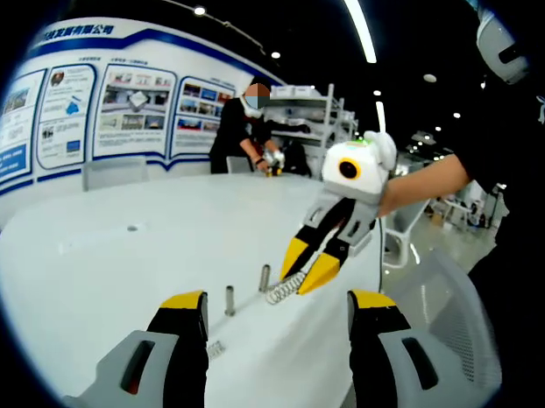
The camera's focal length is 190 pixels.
- the point at column 412, row 137 depth (from camera): 4.14 m
- the point at column 322, row 104 to the point at column 161, row 97 dist: 2.17 m
- viewer distance to the point at column 404, row 264: 0.90 m
- the point at column 161, row 97 depth from viewpoint: 1.64 m
- depth offset the point at column 322, row 104 relative to the point at column 157, row 170: 0.42 m
- the point at column 232, row 158 depth (from camera): 1.48 m
- distance from camera to the point at column 426, row 228: 2.98 m
